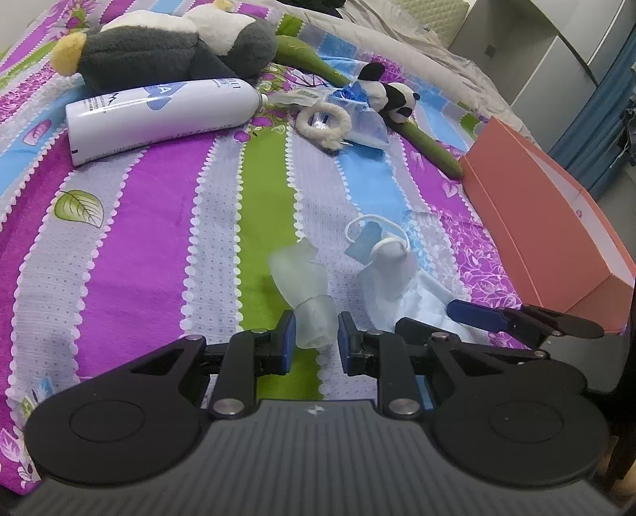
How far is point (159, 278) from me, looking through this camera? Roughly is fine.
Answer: Its depth is about 16 centimeters.
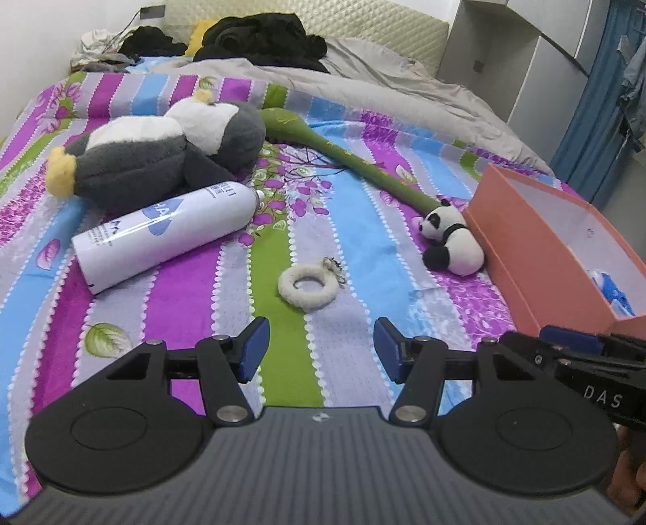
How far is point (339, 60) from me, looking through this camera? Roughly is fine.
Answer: Its depth is about 92 centimeters.
